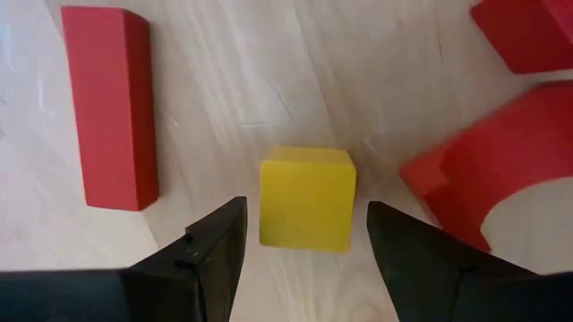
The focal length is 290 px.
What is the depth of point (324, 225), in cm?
9.3
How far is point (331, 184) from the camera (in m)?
0.090
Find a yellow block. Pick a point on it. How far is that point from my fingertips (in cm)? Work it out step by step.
Where the fingertips would meet: at (315, 215), depth ≈ 11.0 cm
Yellow block: at (306, 197), depth ≈ 9.1 cm
Ahead = object depth − fingertip depth = 9.1 − 11.0 = -1.9 cm
Right of the fingertips ≈ -0.5 cm
Down from the fingertips ≈ -0.9 cm
Distance = √(ahead² + right² + down²) = √((-1.9)² + (-0.5)² + (-0.9)²) = 2.2 cm
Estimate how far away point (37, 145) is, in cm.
13.1
